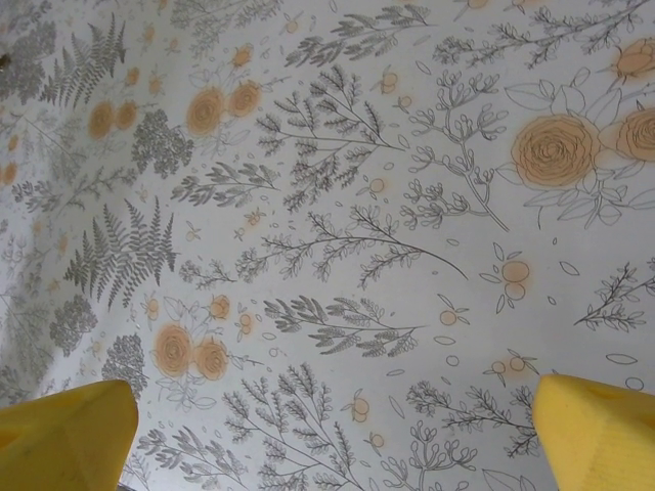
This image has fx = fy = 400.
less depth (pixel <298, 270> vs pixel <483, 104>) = pixel <483, 104>
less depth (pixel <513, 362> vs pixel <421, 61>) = pixel <513, 362>
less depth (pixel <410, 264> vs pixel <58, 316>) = pixel <410, 264>
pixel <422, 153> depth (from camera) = 0.238 m
